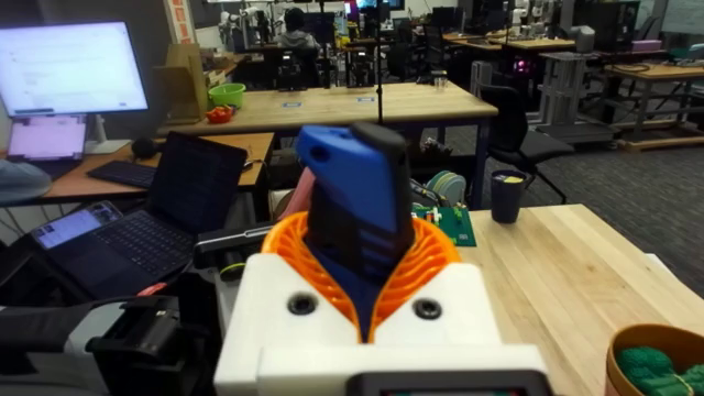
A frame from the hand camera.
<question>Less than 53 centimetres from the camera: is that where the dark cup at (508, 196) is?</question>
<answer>no</answer>
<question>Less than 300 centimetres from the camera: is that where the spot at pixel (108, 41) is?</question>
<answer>yes</answer>
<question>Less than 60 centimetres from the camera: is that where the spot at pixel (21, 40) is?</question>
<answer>no</answer>
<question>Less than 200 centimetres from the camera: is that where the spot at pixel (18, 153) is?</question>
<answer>yes</answer>
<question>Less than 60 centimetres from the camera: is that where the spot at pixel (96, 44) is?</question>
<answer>no</answer>
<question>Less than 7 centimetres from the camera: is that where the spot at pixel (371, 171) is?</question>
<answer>no</answer>
